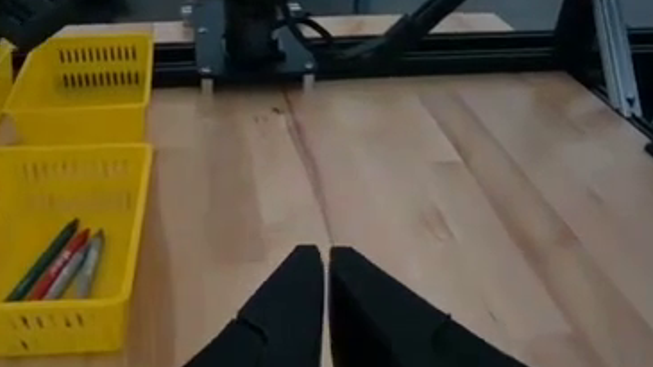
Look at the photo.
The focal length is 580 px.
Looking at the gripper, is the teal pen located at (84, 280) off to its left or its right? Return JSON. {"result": "left"}
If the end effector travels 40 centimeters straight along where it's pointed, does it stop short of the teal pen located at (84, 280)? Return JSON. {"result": false}
